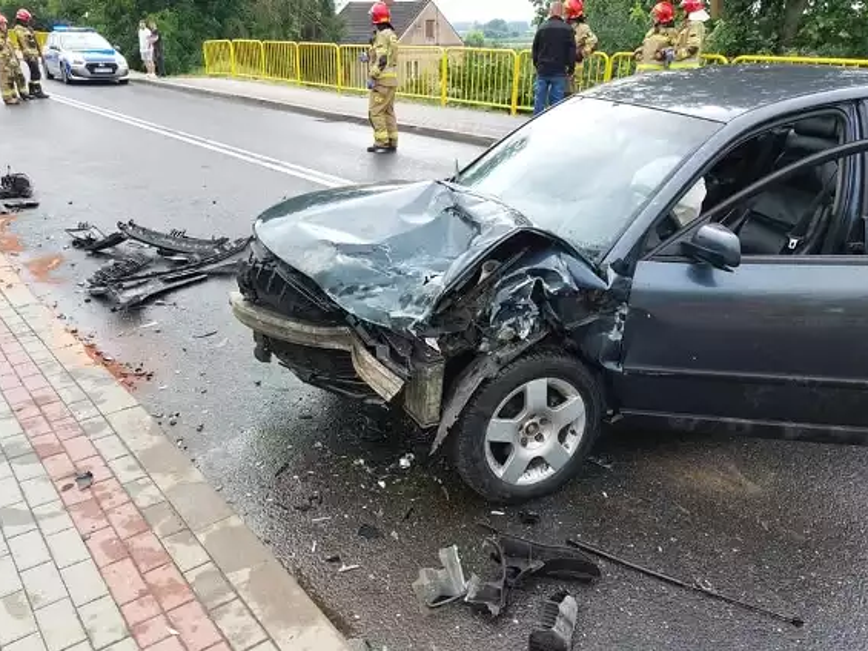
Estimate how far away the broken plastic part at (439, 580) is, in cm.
280.3
